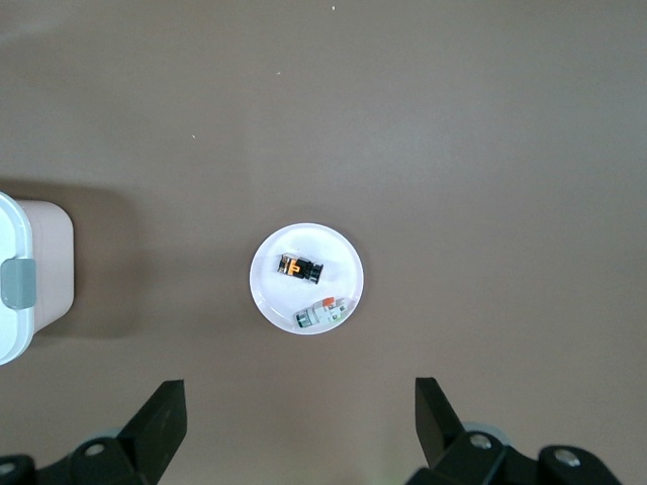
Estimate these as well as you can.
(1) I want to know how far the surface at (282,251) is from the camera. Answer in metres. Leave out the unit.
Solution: 0.645
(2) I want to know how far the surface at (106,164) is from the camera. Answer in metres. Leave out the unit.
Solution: 0.629
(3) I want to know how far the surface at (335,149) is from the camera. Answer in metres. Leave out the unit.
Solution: 0.626
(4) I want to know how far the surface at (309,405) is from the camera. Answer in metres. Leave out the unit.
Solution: 0.683
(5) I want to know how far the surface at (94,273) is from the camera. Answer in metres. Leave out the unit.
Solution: 0.651
